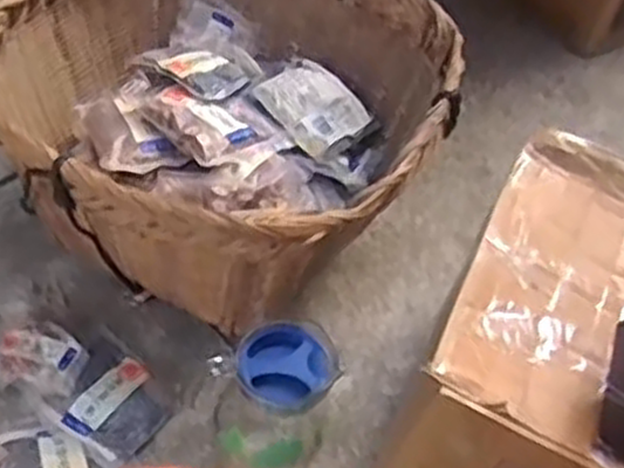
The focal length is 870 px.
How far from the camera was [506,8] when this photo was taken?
1.567 meters

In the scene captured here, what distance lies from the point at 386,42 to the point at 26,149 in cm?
49.1

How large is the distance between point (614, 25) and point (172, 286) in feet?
3.049

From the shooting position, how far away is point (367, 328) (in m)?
1.093

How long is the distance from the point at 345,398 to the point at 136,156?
380mm

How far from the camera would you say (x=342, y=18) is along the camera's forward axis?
113.0cm

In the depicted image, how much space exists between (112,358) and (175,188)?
222 mm

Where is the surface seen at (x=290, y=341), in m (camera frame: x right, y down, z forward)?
(-0.022, 0.104, 0.842)

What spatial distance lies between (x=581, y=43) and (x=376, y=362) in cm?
76.2

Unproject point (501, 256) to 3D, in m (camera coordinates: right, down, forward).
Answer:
(0.170, 0.021, 0.801)

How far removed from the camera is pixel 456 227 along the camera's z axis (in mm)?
1181

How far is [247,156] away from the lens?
1.017 meters

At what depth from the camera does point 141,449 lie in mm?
933

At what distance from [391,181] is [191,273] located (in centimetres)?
22.6

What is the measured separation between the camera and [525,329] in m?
0.770

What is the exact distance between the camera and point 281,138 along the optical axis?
105.8cm

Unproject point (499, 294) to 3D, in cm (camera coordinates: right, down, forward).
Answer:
(16.4, 5.4, 78.0)

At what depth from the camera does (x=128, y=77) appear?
3.833 feet
